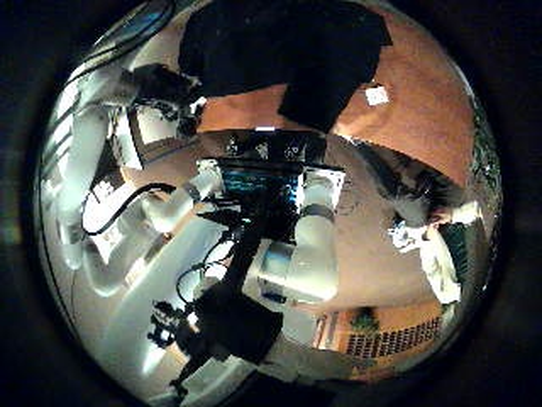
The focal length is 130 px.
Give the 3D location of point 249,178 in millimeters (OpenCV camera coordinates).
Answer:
(-65, -82, 490)

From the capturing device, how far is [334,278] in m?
0.17

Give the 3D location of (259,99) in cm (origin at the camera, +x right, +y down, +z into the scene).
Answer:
(-1.6, -25.0, 26.6)

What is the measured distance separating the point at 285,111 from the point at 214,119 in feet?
0.74

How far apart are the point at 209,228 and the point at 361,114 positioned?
55.0 cm

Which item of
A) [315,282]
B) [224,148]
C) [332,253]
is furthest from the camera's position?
[224,148]

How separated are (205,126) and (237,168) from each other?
19.3 centimetres

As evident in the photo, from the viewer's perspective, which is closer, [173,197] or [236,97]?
[236,97]

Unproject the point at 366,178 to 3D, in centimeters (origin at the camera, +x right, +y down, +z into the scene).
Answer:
(86.9, -18.4, 92.6)

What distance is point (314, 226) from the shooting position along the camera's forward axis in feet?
0.82

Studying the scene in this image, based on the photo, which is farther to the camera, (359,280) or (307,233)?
(359,280)

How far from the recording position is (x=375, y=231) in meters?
1.15

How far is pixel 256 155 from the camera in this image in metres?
0.80

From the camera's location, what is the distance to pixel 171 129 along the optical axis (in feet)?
1.37

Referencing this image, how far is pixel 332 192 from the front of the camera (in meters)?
0.38

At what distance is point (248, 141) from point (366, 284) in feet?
9.73

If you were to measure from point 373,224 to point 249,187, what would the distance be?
140.2cm

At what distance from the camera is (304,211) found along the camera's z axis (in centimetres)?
30.7

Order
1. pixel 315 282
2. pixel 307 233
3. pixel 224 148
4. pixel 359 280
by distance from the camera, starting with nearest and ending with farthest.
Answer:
pixel 315 282 < pixel 307 233 < pixel 224 148 < pixel 359 280

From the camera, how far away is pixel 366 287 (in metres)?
1.80

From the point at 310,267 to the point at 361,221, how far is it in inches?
53.81

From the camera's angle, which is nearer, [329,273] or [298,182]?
[329,273]

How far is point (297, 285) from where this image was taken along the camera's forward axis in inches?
6.76
